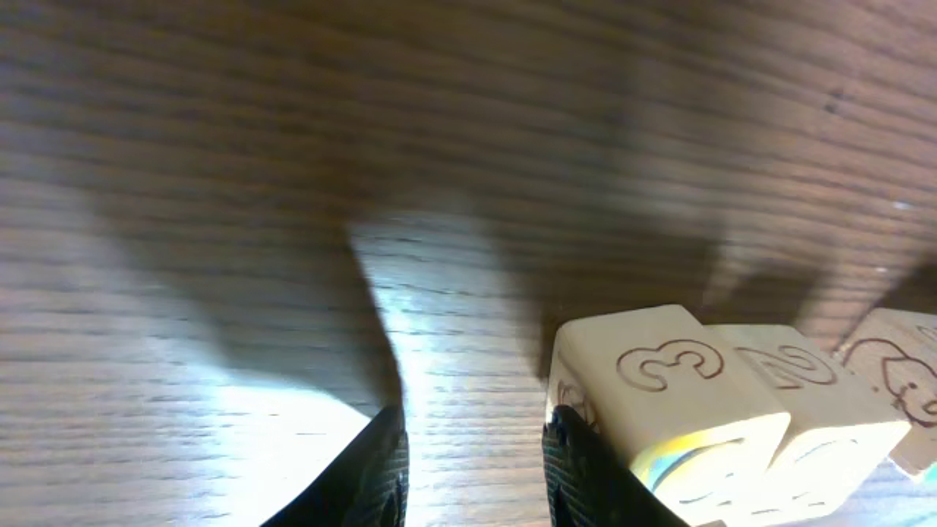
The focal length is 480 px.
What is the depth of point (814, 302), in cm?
11.2
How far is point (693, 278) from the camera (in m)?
0.098
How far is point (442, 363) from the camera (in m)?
0.093
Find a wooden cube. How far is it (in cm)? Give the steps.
Pixel: (649, 374)
Opposite edges: (566, 323), (761, 474)
Apparent span = √((761 − 566)² + (474 − 323)²) = 247 px
True span ≈ 4.4 cm
Distance = focal length × true span / apparent span = 480 × 4.4 / 247 = 8.6 cm
